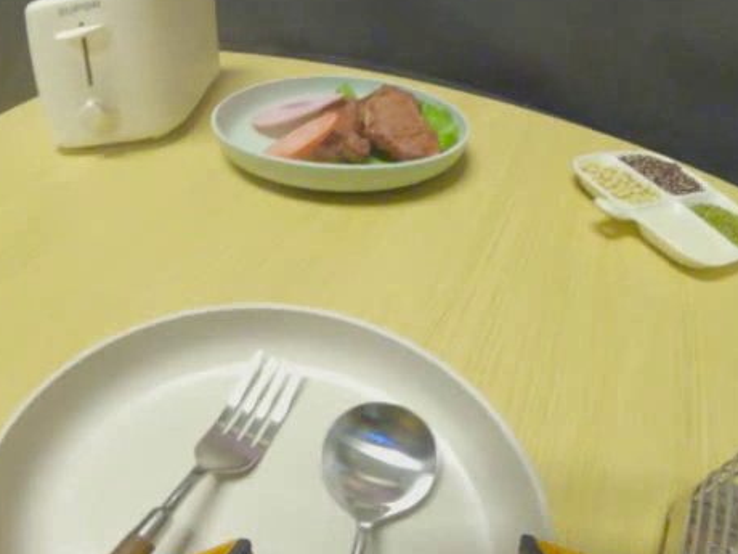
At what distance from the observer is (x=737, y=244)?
361 millimetres

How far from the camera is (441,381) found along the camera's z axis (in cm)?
21.0

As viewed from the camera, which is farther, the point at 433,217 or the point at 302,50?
the point at 302,50

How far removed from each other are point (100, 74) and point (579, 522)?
1.546 ft

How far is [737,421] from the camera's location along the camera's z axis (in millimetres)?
234

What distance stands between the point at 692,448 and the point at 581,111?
1.794 ft

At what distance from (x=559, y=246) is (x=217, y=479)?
0.919ft

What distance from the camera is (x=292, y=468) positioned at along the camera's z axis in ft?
0.636

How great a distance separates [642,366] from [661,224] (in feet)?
0.560

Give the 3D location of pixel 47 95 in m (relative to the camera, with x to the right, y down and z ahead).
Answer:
(-0.275, -0.189, 0.367)

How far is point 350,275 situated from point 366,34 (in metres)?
0.541

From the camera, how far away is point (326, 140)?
37.5 centimetres

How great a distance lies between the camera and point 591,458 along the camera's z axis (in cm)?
21.6

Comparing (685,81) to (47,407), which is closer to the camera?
(47,407)

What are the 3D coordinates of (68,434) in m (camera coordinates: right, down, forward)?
(-0.125, 0.069, 0.182)

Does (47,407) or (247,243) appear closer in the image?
(47,407)

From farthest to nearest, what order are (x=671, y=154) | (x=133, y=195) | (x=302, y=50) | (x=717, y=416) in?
(x=302, y=50) → (x=671, y=154) → (x=133, y=195) → (x=717, y=416)

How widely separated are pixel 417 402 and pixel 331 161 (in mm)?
235

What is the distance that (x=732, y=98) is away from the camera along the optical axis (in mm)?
503

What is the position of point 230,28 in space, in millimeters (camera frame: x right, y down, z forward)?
(-224, -464, 738)

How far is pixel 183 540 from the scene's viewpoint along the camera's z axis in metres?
0.165

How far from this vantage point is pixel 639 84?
559 mm

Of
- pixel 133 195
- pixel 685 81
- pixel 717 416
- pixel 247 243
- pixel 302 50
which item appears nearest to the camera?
pixel 717 416
